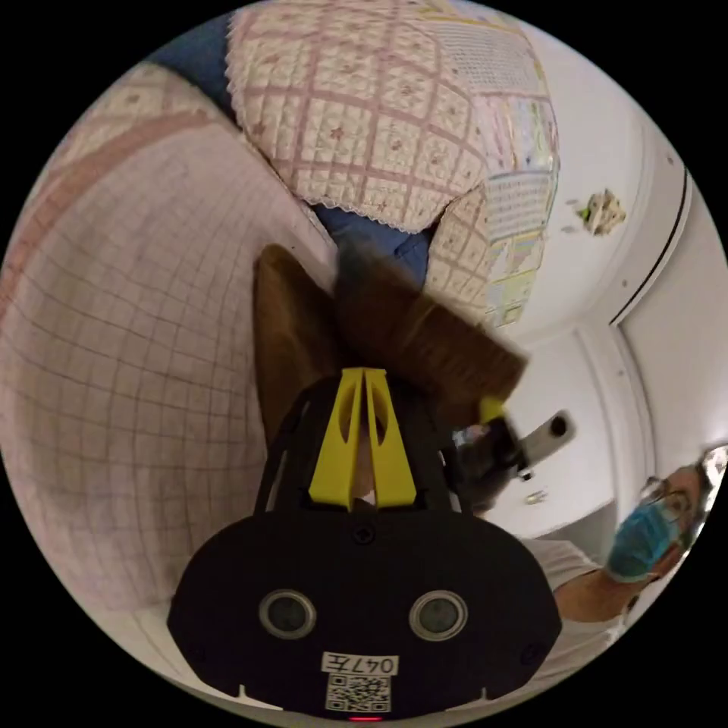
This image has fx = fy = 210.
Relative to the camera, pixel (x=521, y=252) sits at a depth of 176.3cm.
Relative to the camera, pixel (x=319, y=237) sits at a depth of 66.6cm.
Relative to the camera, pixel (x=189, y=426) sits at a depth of 17.3cm.
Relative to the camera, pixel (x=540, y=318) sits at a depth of 297.2cm.
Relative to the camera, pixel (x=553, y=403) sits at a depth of 300.4cm.
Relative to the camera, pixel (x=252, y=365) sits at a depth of 27.8cm.
